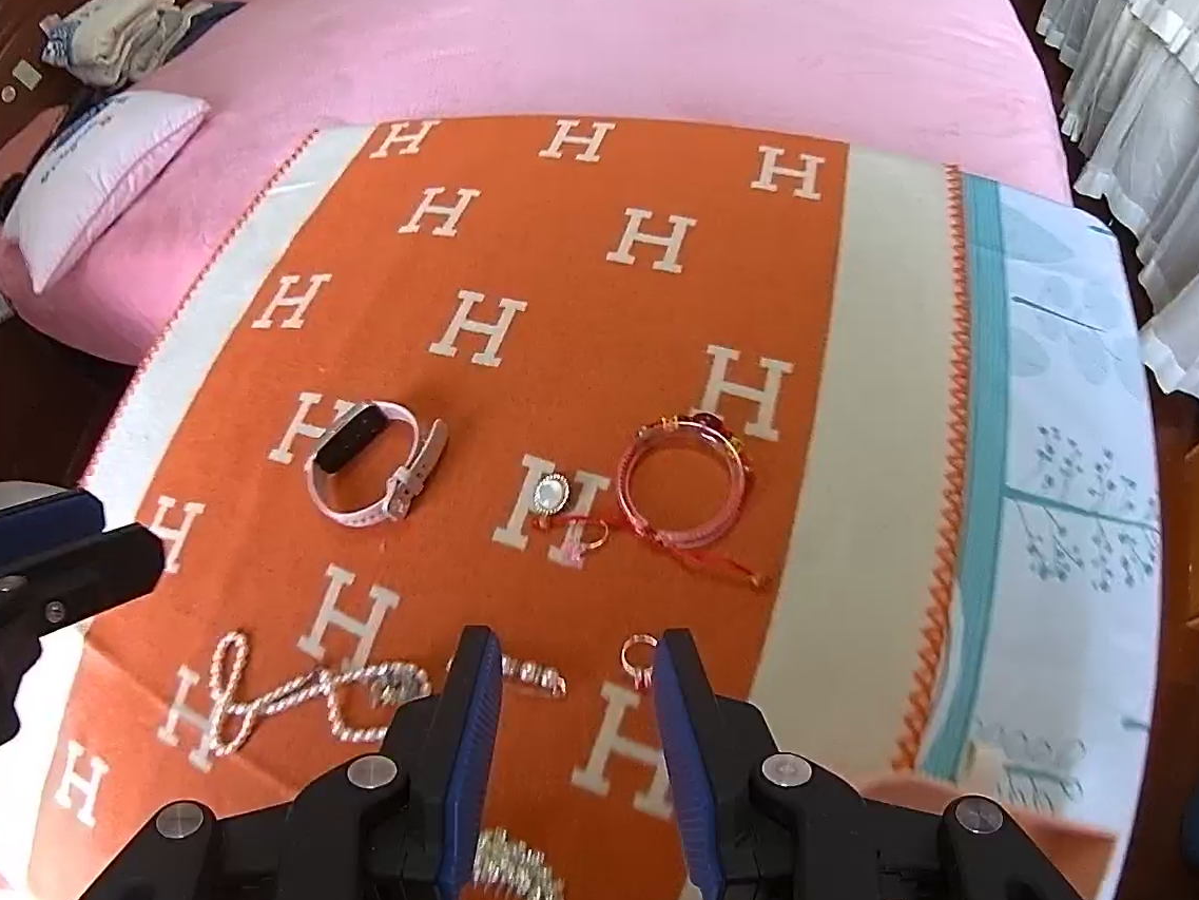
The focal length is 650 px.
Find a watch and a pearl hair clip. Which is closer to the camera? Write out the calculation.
Watch: pixel (355, 431), depth ≈ 32.8 cm
Pearl hair clip: pixel (514, 868), depth ≈ 23.8 cm
Comparison: 23.8 < 32.8
Answer: pearl hair clip
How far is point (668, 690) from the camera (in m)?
0.108
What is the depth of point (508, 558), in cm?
29.9
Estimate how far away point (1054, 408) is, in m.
0.278
